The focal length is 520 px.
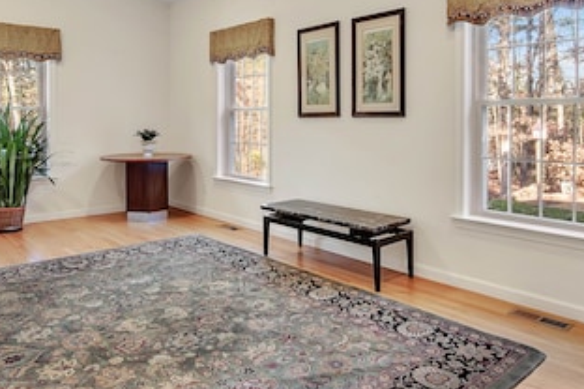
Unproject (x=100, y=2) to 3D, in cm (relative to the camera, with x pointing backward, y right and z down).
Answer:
(-594, -230, -231)

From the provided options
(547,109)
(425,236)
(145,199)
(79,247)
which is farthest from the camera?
(145,199)

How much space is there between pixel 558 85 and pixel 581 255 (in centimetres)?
100

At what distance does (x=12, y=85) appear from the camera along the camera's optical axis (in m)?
5.60

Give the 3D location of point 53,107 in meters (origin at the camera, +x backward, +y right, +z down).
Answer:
(-5.79, -2.70, -1.01)

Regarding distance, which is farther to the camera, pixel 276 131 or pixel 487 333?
pixel 276 131

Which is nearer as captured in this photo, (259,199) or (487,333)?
(487,333)

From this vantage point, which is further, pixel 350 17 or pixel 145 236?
pixel 145 236

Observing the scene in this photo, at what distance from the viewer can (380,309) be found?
3.28m

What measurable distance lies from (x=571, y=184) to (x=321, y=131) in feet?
6.86

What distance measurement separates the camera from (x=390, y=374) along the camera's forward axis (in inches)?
98.8

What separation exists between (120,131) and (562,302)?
200 inches

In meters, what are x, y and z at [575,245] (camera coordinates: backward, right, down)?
(-3.08, 1.63, 0.27)

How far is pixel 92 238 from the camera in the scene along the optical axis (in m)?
5.11

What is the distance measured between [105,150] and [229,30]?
2177 millimetres

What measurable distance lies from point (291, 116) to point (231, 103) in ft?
3.93

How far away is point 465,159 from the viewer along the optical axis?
11.6 ft

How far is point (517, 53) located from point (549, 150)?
65 centimetres

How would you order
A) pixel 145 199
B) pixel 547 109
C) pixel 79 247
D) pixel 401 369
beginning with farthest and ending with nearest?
pixel 145 199 → pixel 79 247 → pixel 547 109 → pixel 401 369

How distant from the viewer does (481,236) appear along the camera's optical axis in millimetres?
3525

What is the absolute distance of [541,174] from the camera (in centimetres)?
327

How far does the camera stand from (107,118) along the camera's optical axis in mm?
6245

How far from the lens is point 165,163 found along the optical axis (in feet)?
19.8
